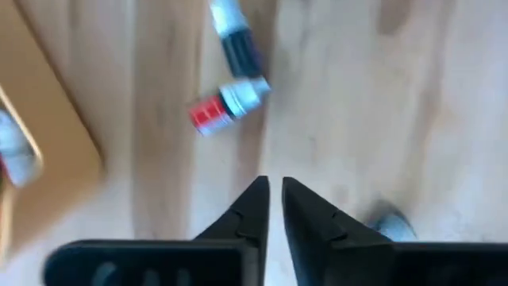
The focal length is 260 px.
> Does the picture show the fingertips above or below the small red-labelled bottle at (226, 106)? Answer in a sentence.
The fingertips appear below the small red-labelled bottle at (226, 106) in the picture.
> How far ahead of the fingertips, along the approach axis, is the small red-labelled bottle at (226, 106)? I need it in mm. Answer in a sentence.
The small red-labelled bottle at (226, 106) lies ahead of the gripper tips, along the gripper axis, by 44mm.
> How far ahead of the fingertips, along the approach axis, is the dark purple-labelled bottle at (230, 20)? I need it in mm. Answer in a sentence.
The dark purple-labelled bottle at (230, 20) lies ahead of the gripper tips, along the gripper axis, by 51mm.
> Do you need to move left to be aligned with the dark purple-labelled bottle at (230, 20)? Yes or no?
yes
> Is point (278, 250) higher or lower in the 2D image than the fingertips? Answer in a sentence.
Point (278, 250) is lower in the 2D image.
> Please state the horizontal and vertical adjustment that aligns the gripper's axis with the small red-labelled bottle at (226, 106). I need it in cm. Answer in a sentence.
The alignment correction needed for the small red-labelled bottle at (226, 106) in the end effector's frame is 2.6cm to the left and 2.7cm up.
